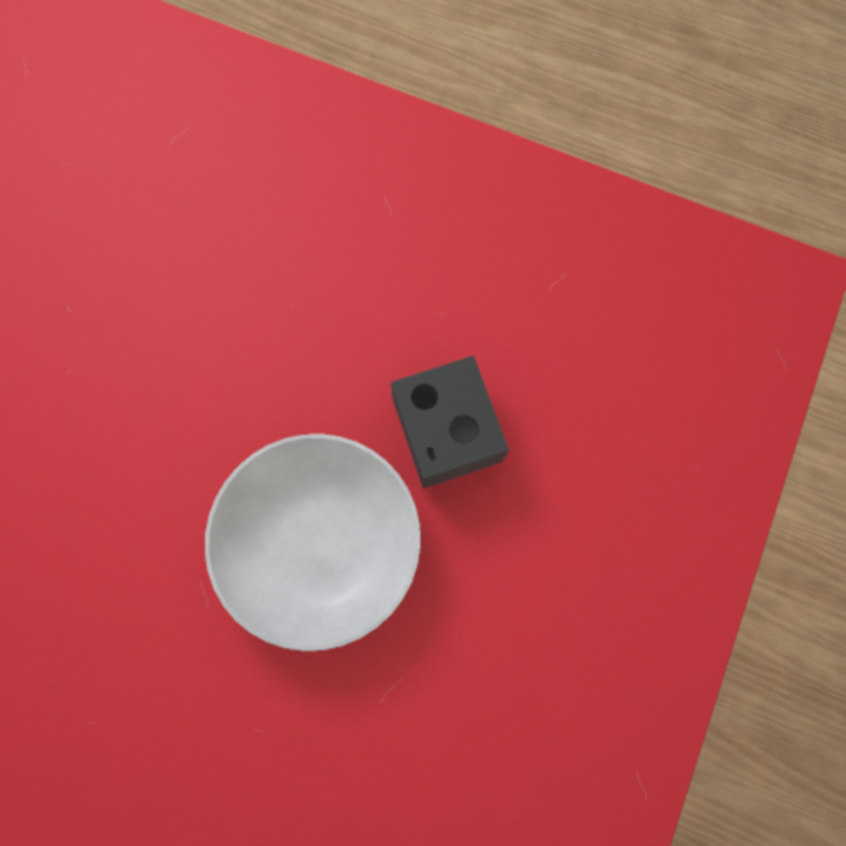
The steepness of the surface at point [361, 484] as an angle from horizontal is 37 degrees.
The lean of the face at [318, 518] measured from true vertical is 90 degrees.
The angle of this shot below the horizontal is 77 degrees.
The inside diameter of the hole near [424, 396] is 22 mm.
